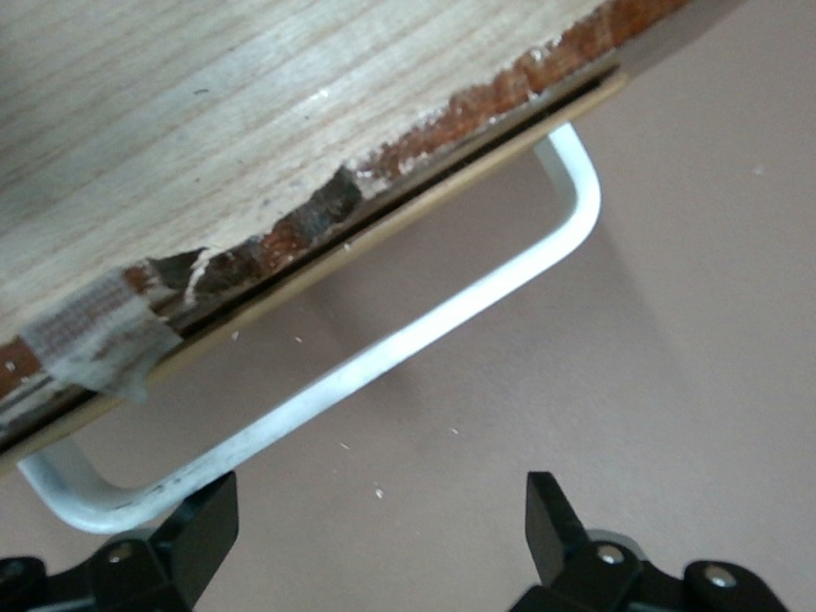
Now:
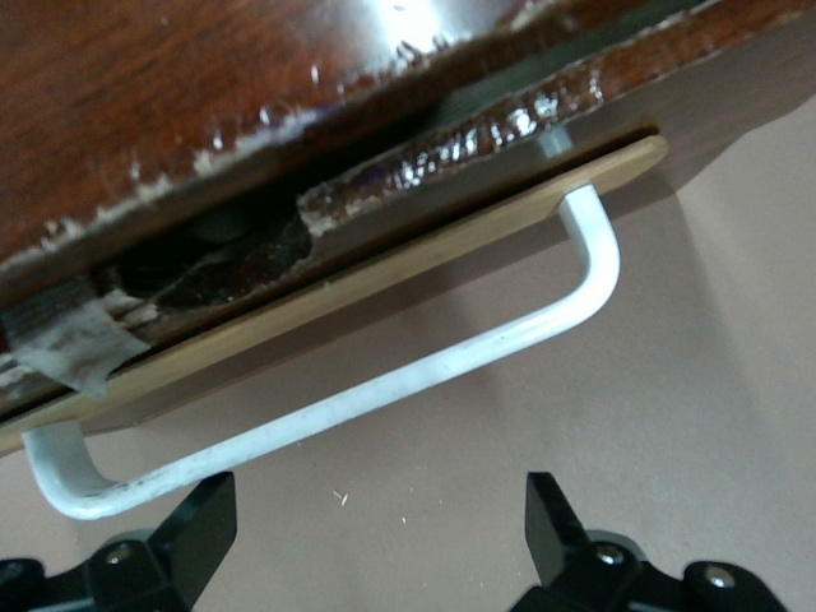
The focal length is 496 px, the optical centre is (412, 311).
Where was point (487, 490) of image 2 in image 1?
[374, 293]
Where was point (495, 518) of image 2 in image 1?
[385, 318]
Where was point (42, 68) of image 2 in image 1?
out of view
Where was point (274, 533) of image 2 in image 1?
[166, 381]
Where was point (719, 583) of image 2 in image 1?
on the gripper
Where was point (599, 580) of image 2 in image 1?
on the gripper
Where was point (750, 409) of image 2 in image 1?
hidden
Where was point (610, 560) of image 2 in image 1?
on the gripper
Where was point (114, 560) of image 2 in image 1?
on the gripper
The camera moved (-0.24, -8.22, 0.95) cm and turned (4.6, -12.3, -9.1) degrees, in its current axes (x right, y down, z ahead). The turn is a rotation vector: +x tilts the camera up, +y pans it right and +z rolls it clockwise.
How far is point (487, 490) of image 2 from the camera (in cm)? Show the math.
Match in image 1: (374, 293)
Lens distortion: small
Without the rotation = (374, 293) rotated by (-4.6, 12.3, 9.1) degrees = (481, 336)
Parallax in y = 336 - 490 = -154 px
Pixels from centre = 336 - 311 = 25 px
Depth = (focal length * move down - pixels from centre * move ahead) / parallax = (496 * (-8.22) - 25 * 0.95) / (-154) = (-4077.12 - 23.75) / (-154) = -4100.87 / (-154) = 26.6 cm
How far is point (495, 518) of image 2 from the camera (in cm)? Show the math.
Match in image 1: (385, 318)
Lens distortion: small
Without the rotation = (385, 318) rotated by (-4.6, 12.3, 9.1) degrees = (488, 362)
Parallax in y = 362 - 518 = -156 px
Pixels from centre = 362 - 311 = 51 px
Depth = (focal length * move down - pixels from centre * move ahead) / parallax = (496 * (-8.22) - 51 * 0.95) / (-156) = (-4077.12 - 48.45) / (-156) = -4125.57 / (-156) = 26.4 cm
